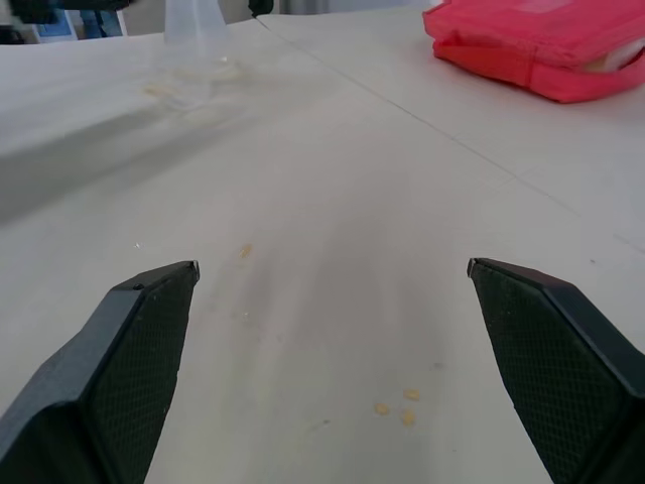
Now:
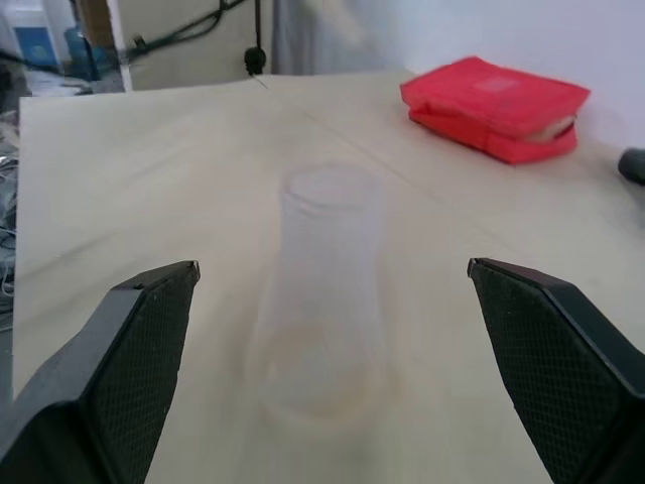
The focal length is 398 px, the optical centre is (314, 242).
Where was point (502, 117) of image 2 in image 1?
[552, 43]
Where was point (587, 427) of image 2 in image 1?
on the gripper
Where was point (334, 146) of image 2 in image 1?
[342, 90]
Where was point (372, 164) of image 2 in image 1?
[387, 109]
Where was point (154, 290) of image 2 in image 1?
on the gripper
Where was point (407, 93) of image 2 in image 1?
[432, 21]
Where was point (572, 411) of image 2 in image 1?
on the gripper
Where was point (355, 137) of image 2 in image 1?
[368, 79]
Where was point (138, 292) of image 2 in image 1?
on the gripper
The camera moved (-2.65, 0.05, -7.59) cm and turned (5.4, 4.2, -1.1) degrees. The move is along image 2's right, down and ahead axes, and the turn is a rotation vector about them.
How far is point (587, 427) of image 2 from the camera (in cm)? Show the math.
Match in image 1: it moves with the camera, so can't triangulate
Depth by eye ≈ 6.2 cm
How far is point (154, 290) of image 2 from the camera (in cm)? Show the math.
Match in image 1: it moves with the camera, so can't triangulate
Depth by eye ≈ 7.7 cm
